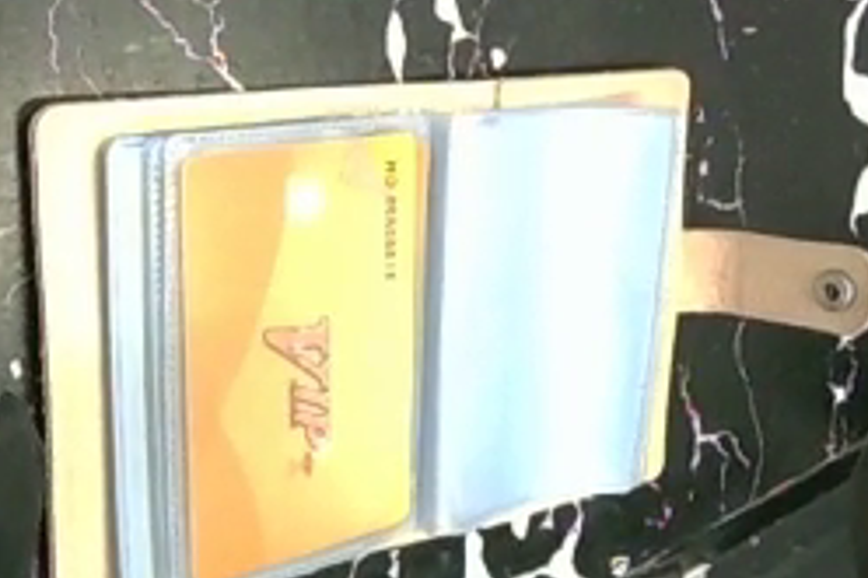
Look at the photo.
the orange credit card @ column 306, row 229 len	8.6 cm.
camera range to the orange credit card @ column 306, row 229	26.6 cm.
